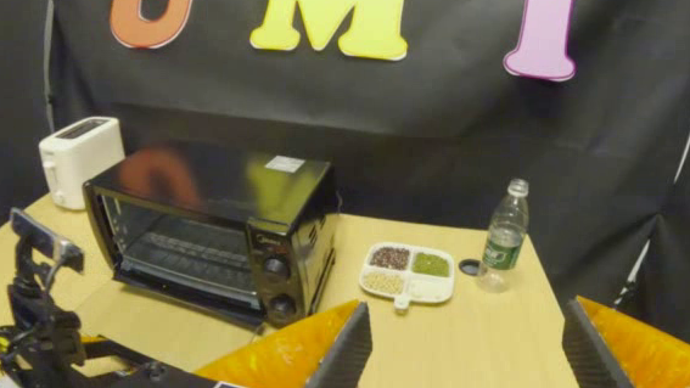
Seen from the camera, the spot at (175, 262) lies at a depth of 61.5 centimetres.
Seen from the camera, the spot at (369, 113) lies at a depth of 80.7 centimetres.
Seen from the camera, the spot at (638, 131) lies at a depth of 68.6 centimetres.
